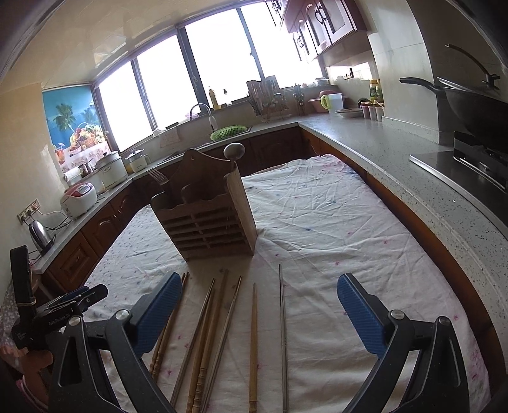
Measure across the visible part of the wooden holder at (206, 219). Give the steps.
Physical size ~ 19.0 cm
Edges: (195, 149), (208, 257)
Size in the image = sqrt((208 - 195)**2 + (257 - 149)**2) = 109 px
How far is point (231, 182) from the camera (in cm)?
27.6
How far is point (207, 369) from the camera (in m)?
0.173
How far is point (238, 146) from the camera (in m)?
0.309
